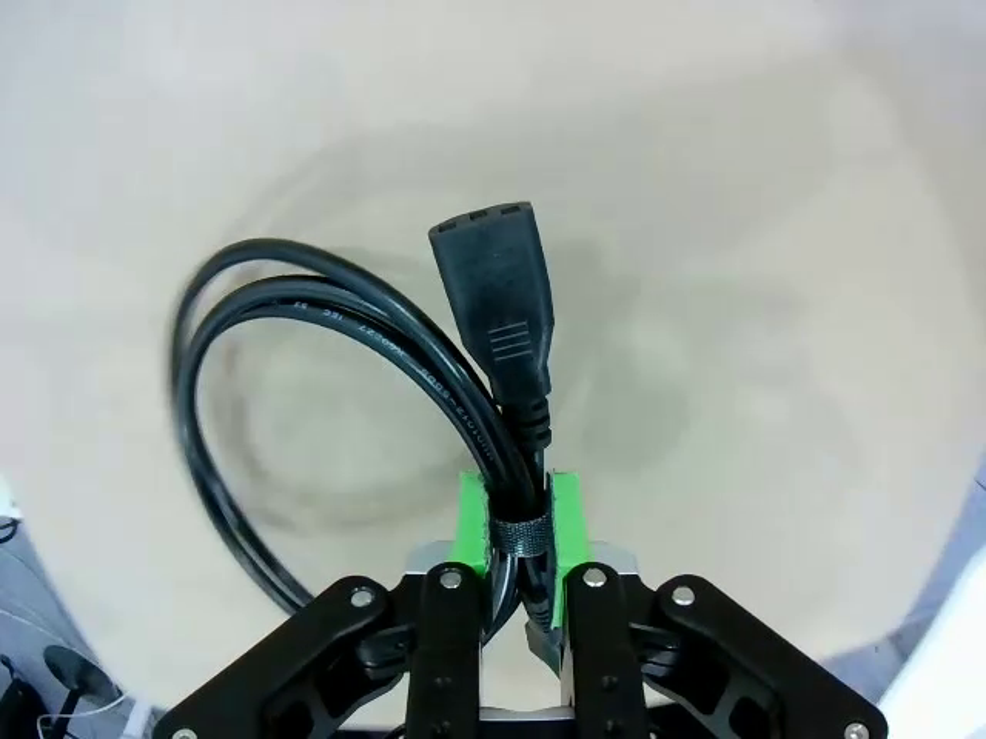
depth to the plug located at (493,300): 11.8 cm
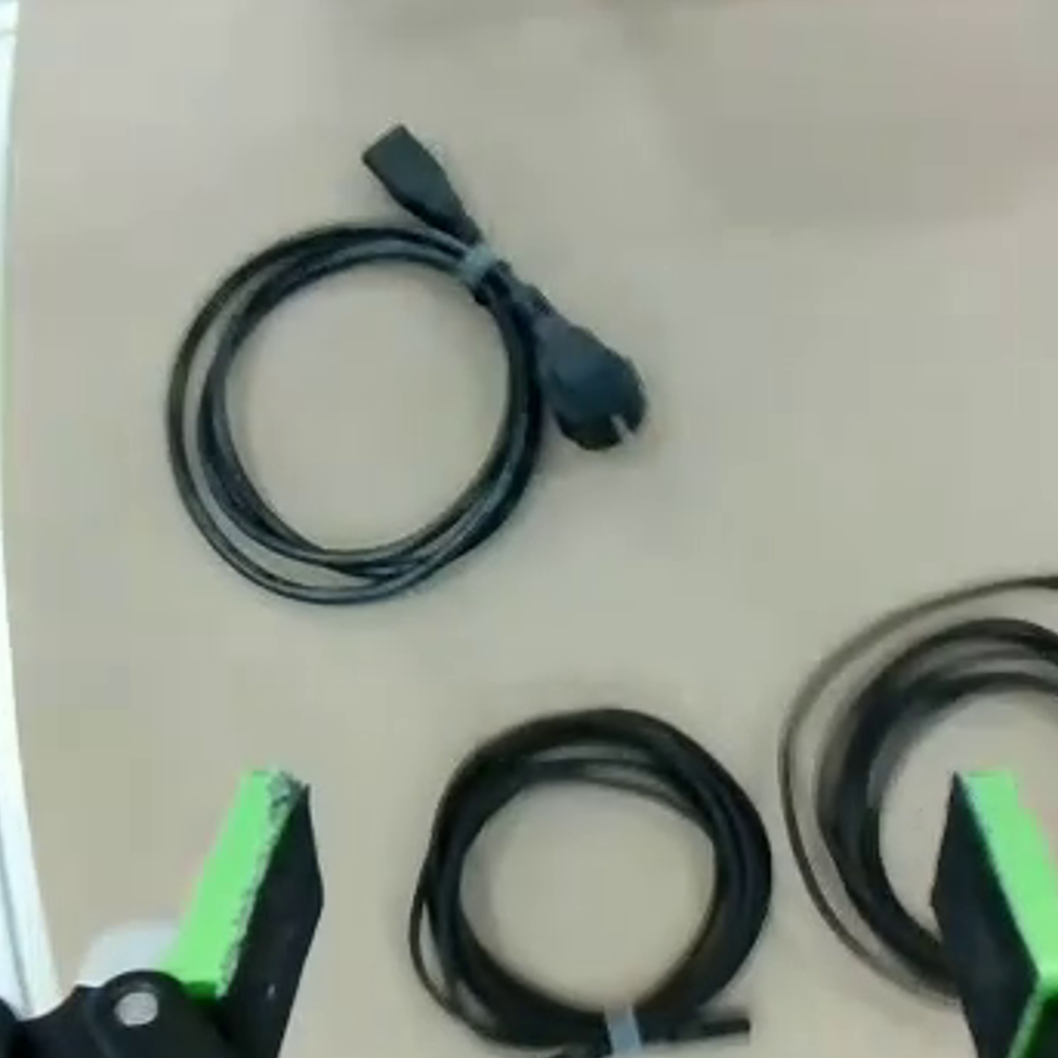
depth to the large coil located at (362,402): 44.7 cm
